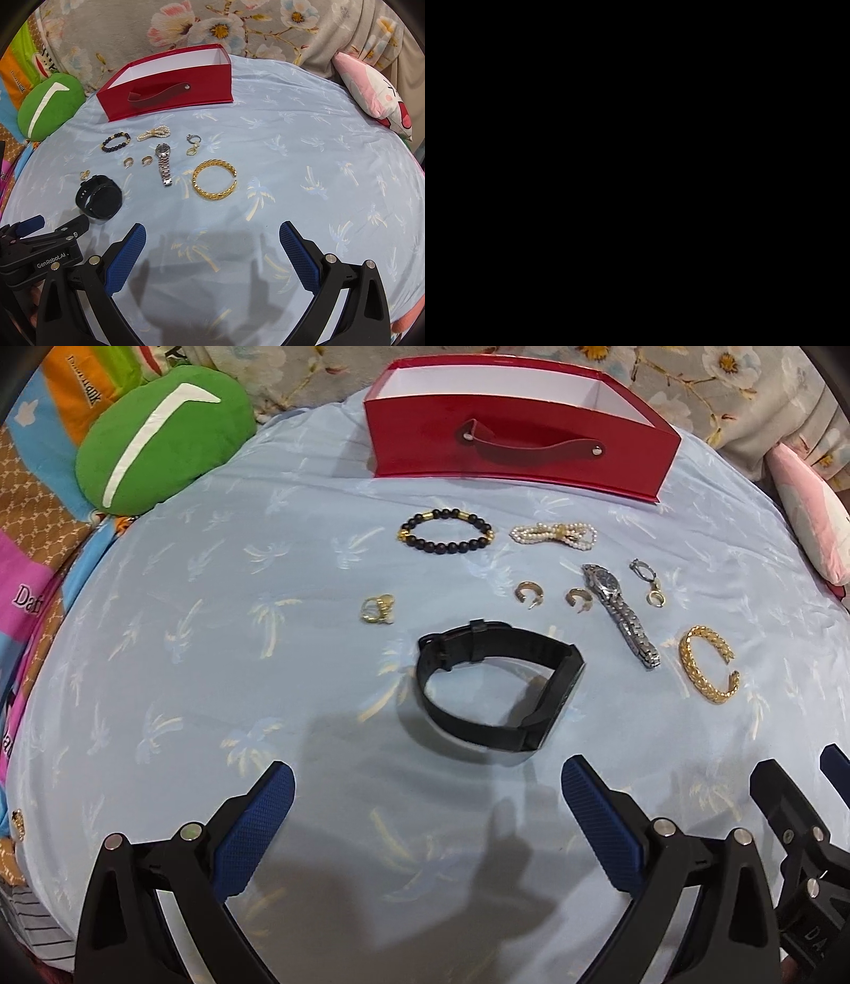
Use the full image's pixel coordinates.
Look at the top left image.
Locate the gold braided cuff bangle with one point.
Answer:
(214, 180)

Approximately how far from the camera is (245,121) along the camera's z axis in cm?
29.6

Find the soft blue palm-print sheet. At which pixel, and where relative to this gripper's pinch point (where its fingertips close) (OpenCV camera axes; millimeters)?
(305, 159), offset (142, -67, 99)

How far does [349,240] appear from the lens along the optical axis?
141 millimetres

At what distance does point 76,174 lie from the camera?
0.24 metres

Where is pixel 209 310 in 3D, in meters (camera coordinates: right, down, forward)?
(-0.004, 0.122, 0.117)

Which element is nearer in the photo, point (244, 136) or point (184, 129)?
point (244, 136)

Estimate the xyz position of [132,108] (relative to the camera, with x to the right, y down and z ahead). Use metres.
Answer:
(-0.196, -0.171, 0.337)

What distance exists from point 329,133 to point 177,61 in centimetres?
50.0

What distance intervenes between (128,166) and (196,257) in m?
0.18

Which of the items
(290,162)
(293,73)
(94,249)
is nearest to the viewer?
(94,249)

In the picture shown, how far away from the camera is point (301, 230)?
16.1 cm

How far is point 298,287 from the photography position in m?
0.12

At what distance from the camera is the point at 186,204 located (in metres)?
0.19

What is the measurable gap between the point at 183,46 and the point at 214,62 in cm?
15.4

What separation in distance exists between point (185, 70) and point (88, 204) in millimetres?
292

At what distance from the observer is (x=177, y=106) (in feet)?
1.14

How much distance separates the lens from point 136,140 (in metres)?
0.28

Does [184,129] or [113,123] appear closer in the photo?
[184,129]
